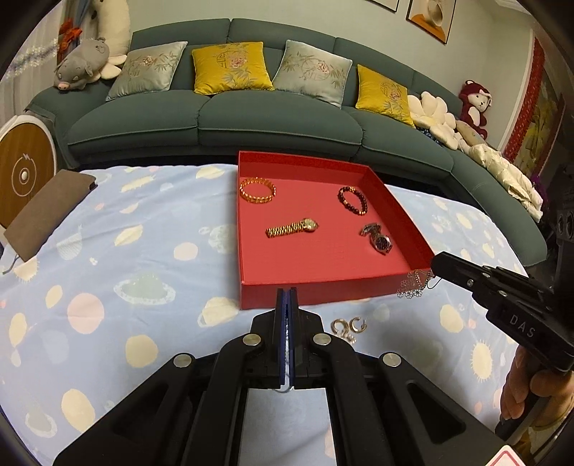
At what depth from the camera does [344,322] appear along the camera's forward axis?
213mm

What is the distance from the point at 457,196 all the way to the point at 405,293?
1.169 meters

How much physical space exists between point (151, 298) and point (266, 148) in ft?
2.617

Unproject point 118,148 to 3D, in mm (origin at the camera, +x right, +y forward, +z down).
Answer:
(-725, 684, -394)

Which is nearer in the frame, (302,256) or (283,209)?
(302,256)

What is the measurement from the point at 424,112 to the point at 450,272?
1659 mm

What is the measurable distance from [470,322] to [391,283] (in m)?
0.180

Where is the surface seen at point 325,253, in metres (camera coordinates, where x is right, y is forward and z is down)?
(0.046, 0.276, 0.015)

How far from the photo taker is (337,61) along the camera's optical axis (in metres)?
0.967

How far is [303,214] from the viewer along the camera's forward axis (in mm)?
322

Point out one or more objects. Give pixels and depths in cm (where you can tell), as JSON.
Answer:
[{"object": "gold watch", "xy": [292, 227], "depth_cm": 28.8}, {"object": "green sofa", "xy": [250, 118], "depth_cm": 75.9}, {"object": "brown pouch", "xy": [46, 212]}, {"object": "silver watch", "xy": [377, 238], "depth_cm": 29.6}, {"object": "dark bead bracelet", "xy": [353, 200]}, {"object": "silver flower chain", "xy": [413, 285]}]

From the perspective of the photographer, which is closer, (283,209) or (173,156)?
(283,209)

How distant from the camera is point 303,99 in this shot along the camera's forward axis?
3.102 feet

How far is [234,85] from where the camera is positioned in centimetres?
89.3

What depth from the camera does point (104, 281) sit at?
181mm

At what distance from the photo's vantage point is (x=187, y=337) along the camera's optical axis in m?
0.172

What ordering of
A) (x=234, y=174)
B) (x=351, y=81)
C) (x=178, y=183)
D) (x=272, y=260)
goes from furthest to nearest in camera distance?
(x=351, y=81), (x=234, y=174), (x=178, y=183), (x=272, y=260)

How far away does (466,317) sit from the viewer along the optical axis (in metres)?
0.238
